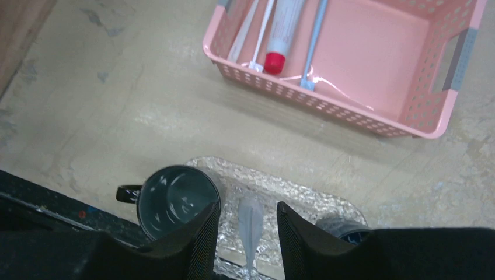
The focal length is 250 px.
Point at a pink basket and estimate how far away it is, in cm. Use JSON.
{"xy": [384, 39], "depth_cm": 37.8}
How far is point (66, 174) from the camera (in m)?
0.36
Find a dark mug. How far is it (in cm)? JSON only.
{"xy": [182, 188], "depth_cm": 34.5}
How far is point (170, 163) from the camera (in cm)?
36.4
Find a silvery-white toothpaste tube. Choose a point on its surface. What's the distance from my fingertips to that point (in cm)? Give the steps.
Where the fingertips would meet: pixel (247, 205), depth ≈ 14.6 cm
Silvery-white toothpaste tube: pixel (275, 52), depth ≈ 34.4 cm
Forward = object depth - fingertip depth = 34.4 - 14.6 = 19.8 cm
Right of the fingertips ≈ 3.5 cm
Down from the fingertips ≈ -15.9 cm
Distance = √(forward² + right² + down²) = √(19.8² + 3.5² + (-15.9)²) = 25.6 cm
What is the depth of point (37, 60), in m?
0.38
